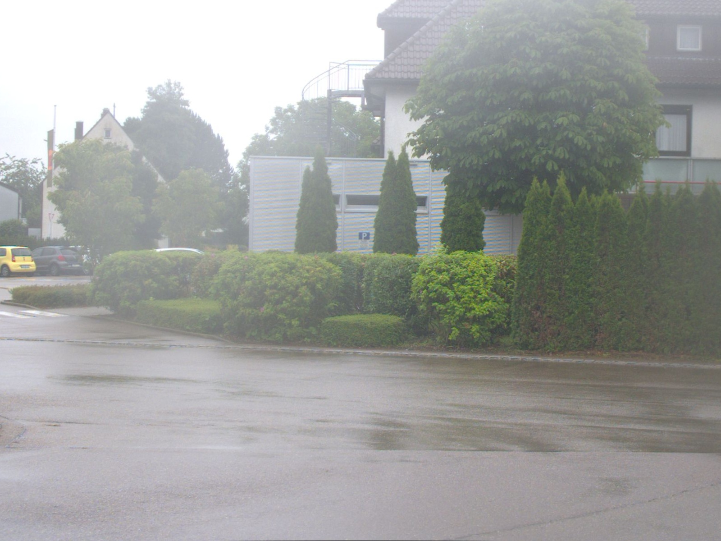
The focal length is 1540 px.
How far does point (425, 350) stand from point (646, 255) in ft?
13.9

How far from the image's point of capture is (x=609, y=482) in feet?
35.9

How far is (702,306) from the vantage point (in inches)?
1028

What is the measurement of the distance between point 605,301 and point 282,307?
5.99 m

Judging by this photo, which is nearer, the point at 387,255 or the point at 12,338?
the point at 12,338

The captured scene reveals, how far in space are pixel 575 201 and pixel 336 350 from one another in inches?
193

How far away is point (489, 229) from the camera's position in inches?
1567

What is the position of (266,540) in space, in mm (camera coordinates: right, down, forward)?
(-495, 1408, 8114)

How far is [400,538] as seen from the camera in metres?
8.34

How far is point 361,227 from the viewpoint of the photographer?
140 feet

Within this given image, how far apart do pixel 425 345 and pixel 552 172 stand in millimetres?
5005

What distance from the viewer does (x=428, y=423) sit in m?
15.0

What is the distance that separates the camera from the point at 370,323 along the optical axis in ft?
91.9

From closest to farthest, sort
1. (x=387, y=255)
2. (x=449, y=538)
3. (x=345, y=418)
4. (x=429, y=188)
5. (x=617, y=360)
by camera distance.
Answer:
1. (x=449, y=538)
2. (x=345, y=418)
3. (x=617, y=360)
4. (x=387, y=255)
5. (x=429, y=188)

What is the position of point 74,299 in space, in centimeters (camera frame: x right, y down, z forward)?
(-710, 70, 3825)

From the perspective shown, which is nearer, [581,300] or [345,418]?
[345,418]

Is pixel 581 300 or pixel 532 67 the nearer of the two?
pixel 581 300

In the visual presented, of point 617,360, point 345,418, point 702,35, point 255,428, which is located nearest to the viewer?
point 255,428

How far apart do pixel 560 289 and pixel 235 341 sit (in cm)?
629

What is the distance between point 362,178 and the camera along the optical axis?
42.8 m

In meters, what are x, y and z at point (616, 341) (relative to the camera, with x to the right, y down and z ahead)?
(4.41, 1.22, 26.65)

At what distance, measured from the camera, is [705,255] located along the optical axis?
26.1 m

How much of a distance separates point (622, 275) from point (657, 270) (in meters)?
0.61
